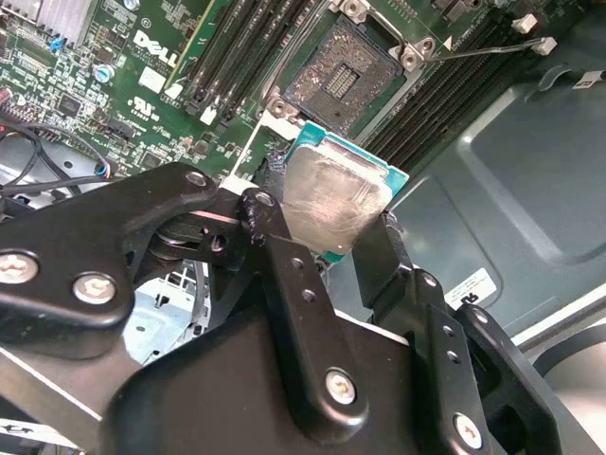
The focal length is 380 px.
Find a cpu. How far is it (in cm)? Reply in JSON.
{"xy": [333, 201], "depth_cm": 14.5}
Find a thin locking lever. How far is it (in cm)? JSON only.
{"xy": [483, 51], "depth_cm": 19.1}
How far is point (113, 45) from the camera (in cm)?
21.5
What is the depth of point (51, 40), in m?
0.212
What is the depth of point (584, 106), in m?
0.197
